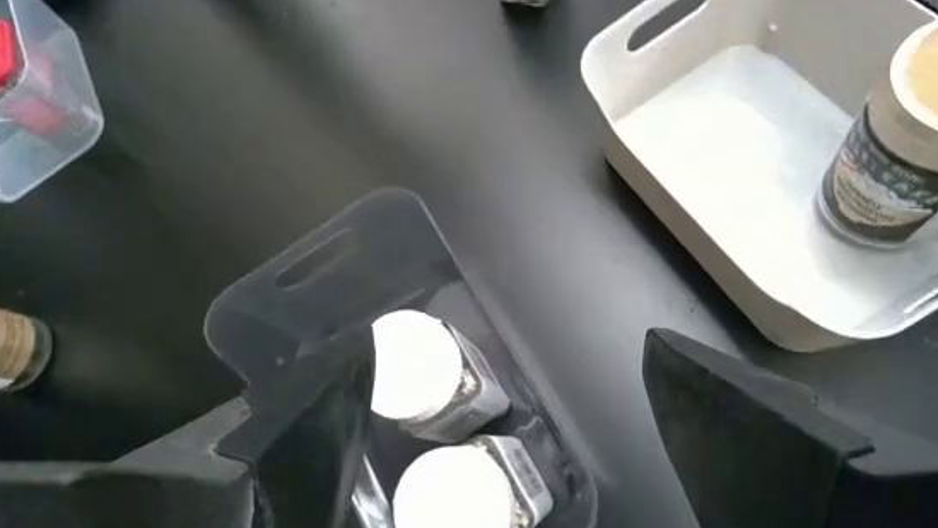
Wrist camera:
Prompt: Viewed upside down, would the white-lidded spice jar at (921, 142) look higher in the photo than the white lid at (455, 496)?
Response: No

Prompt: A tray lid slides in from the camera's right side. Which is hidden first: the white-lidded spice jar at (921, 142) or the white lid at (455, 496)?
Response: The white-lidded spice jar

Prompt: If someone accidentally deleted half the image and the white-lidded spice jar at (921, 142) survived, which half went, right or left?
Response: Left

